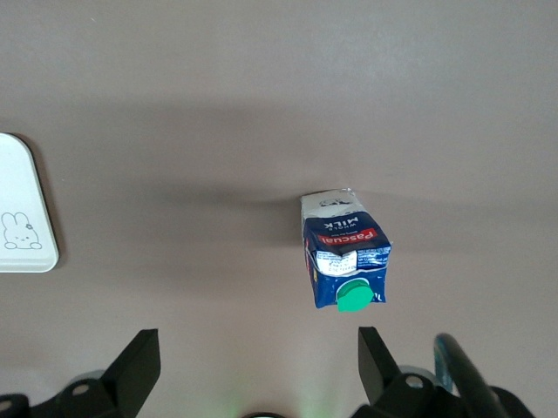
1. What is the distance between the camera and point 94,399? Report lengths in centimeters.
about 9.8 cm
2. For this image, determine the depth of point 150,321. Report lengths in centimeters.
about 57.4 cm
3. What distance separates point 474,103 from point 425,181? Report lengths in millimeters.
about 115 mm
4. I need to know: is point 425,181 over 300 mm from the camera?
yep
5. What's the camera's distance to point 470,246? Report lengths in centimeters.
about 49.8 cm
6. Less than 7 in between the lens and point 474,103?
nope
